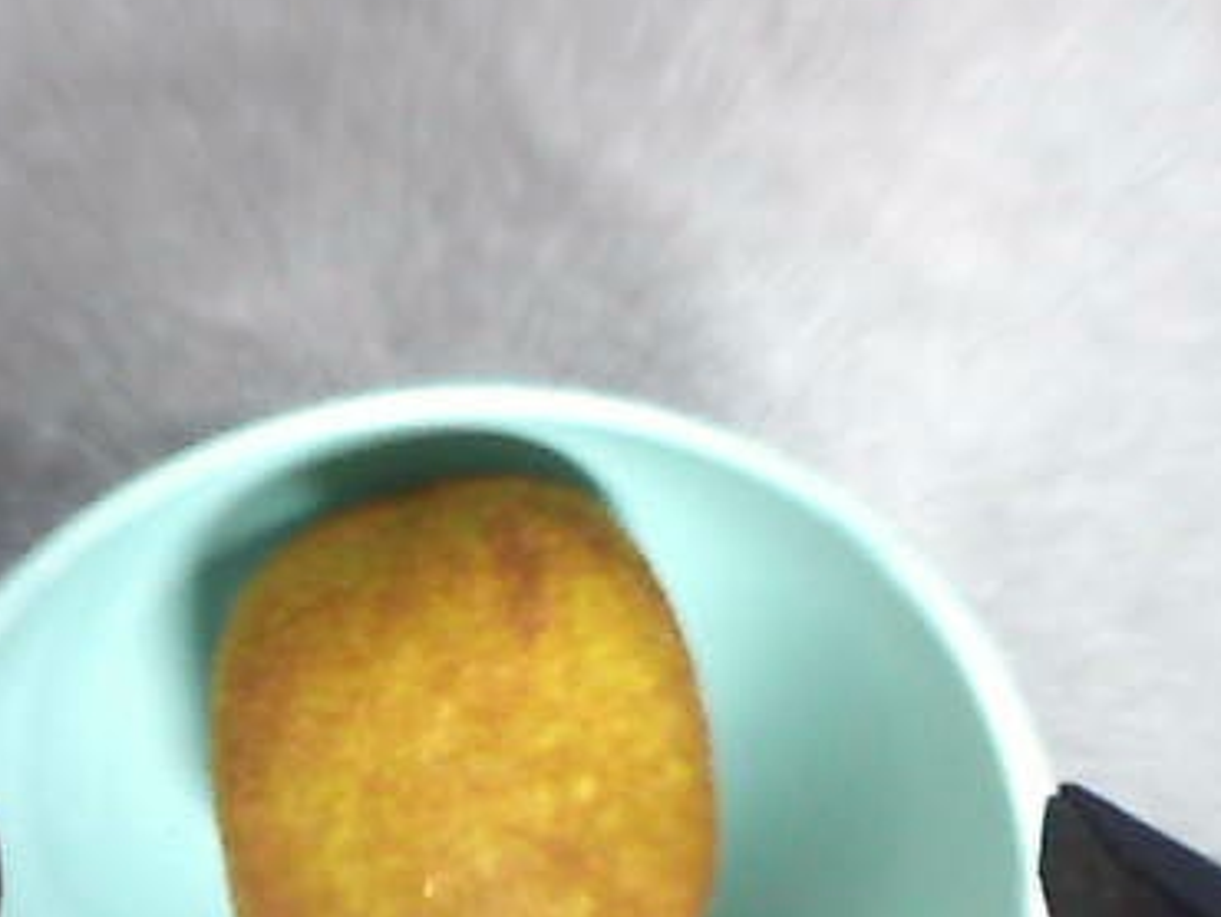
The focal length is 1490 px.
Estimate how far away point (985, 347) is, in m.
0.193
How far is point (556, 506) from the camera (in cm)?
17.0
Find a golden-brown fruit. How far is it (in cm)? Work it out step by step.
Position in the image: (463, 783)
Opposite edges: (218, 826), (712, 740)
Apparent size = sqrt((712 - 218)^2 + (826 - 740)^2) = 501 px
True size: about 5.6 cm
Depth = focal length * true size / apparent size = 1490 * 5.6 / 501 = 16.7 cm
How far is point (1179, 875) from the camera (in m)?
0.104
